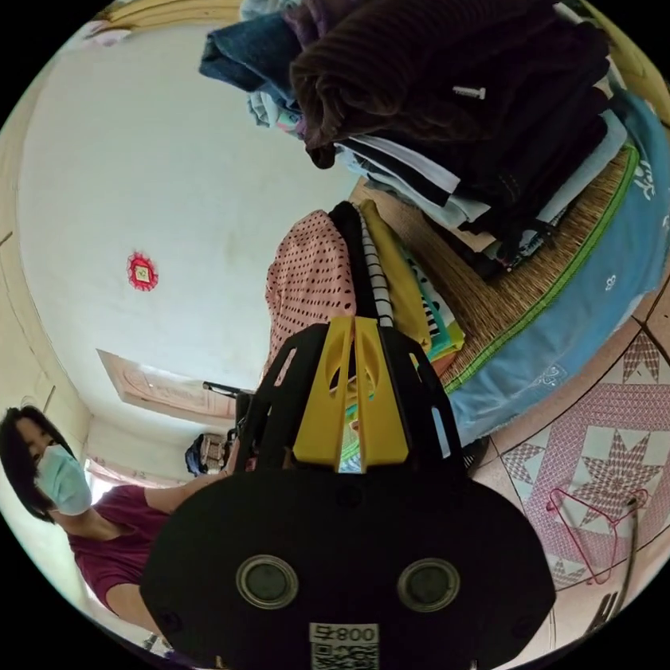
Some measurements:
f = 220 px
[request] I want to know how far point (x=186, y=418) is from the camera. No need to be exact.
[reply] I'd say 97 inches.
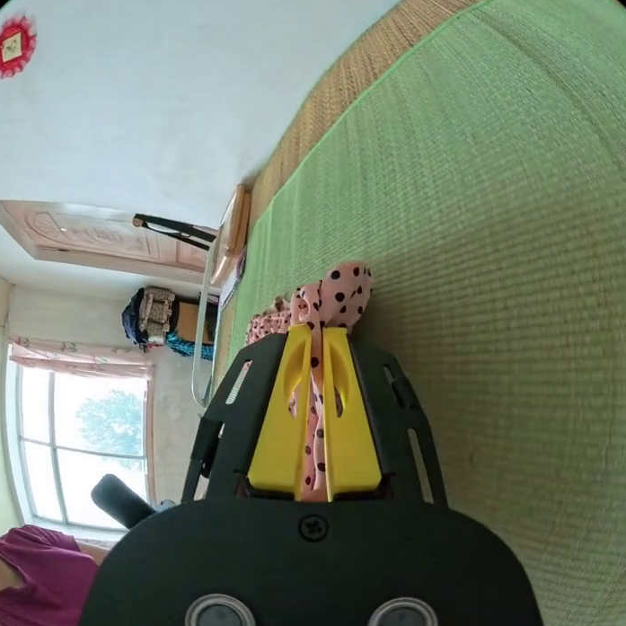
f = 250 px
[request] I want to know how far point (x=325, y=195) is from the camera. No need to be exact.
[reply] I'd say 18 inches.
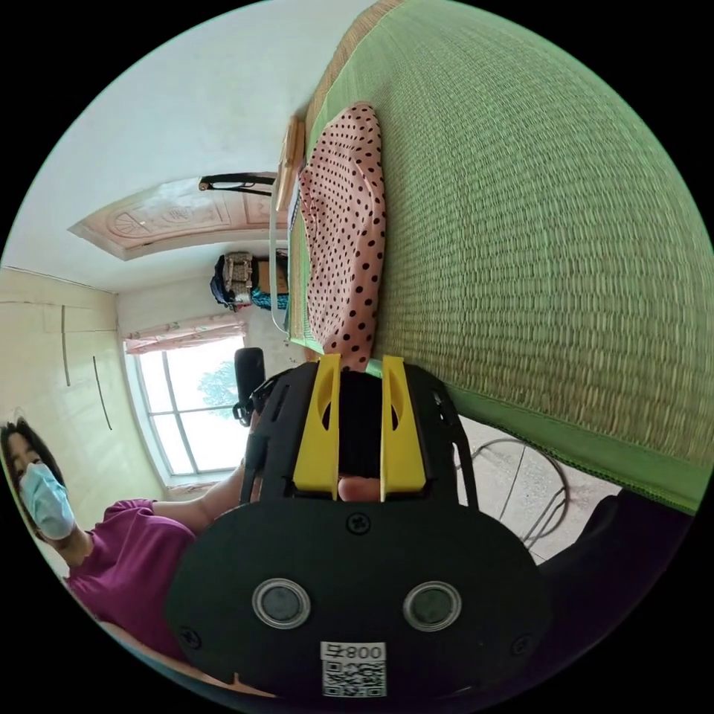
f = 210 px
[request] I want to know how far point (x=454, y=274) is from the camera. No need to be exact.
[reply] I'd say 5 inches.
